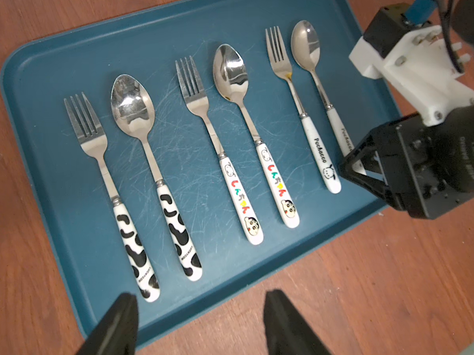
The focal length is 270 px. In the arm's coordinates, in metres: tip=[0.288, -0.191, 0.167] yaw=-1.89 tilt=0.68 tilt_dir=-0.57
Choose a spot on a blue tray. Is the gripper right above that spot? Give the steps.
Blue tray: pixel (73, 61)
Spot straight below the gripper: (173, 239)
Gap right in the picture ≈ -0.097 m
Gap up in the picture ≈ 0.152 m
Picture right, in the arm's axes = (cos(yaw), sin(yaw)) = (cos(-1.89), sin(-1.89)) = (-0.314, -0.949)
Picture up, in the arm's axes = (-sin(yaw), cos(yaw)) = (0.949, -0.314)
Move = gap right · picture right + gap up · picture up = -0.097 · (-0.314, -0.949) + 0.152 · (0.949, -0.314) = (0.175, 0.044) m
Goal = tip + move = (0.288, -0.191) + (0.175, 0.044) = (0.463, -0.147) m
Length of the move = √(0.175² + 0.044²) = 0.180 m
Lined up (within 0.02 m)? 0.180 ≥ 0.02, so no
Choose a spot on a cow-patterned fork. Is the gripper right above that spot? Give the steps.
Cow-patterned fork: pixel (87, 126)
Spot straight below the gripper: (173, 239)
Gap right in the picture ≈ -0.079 m
Gap up in the picture ≈ 0.092 m
Picture right, in the arm's axes = (cos(yaw), sin(yaw)) = (cos(-1.89), sin(-1.89)) = (-0.314, -0.949)
Picture up, in the arm's axes = (-sin(yaw), cos(yaw)) = (0.949, -0.314)
Move = gap right · picture right + gap up · picture up = -0.079 · (-0.314, -0.949) + 0.092 · (0.949, -0.314) = (0.112, 0.046) m
Goal = tip + move = (0.288, -0.191) + (0.112, 0.046) = (0.400, -0.145) m
Length of the move = √(0.112² + 0.046²) = 0.121 m
Lined up (within 0.02 m)? 0.121 ≥ 0.02, so no
